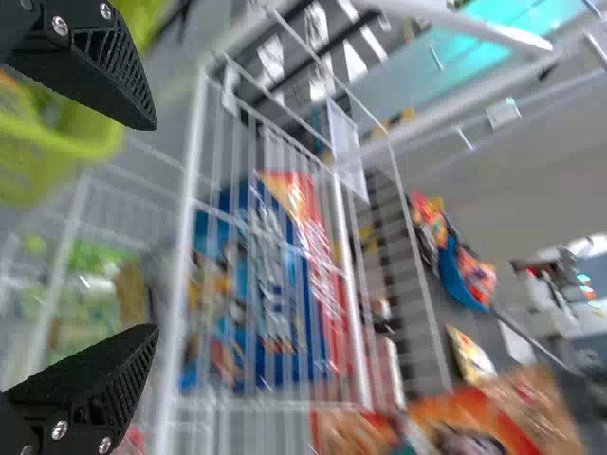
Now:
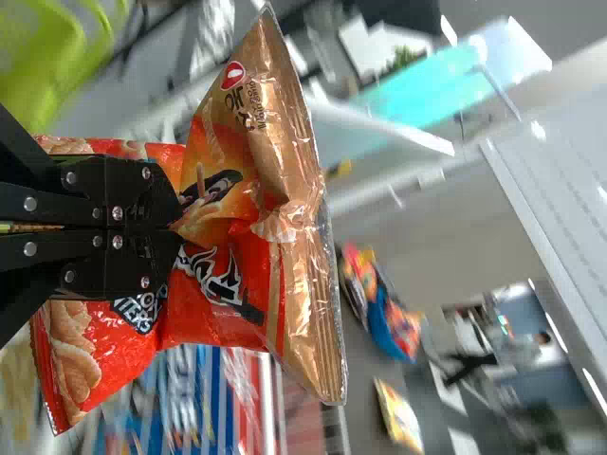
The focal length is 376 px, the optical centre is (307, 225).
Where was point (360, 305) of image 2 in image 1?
[431, 251]
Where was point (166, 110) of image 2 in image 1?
[247, 23]
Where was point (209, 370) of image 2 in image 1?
[300, 288]
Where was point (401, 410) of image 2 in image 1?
[476, 355]
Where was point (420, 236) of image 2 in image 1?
[493, 181]
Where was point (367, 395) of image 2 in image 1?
[441, 340]
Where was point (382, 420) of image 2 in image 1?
[457, 366]
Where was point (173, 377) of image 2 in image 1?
[266, 294]
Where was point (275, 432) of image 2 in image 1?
[365, 350]
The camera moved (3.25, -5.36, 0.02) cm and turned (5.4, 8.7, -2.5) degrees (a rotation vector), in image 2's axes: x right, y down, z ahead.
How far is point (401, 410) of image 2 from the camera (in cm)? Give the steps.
Same point in image 1: (476, 355)
Lens distortion: small
With the camera's turn undone = (476, 355) rotated by (-5.4, -8.7, 2.5) degrees = (410, 394)
Shift in y = 394 - 410 = -16 px
Pixels from centre = 394 - 225 = 169 px
Depth = (focal length × move down - pixels from centre × move ahead) / shift = (376 × (-5.36) - 169 × 0.02) / (-16) = (-2015.36 - 3.38) / (-16) = -2018.74 / (-16) = 126.2 cm
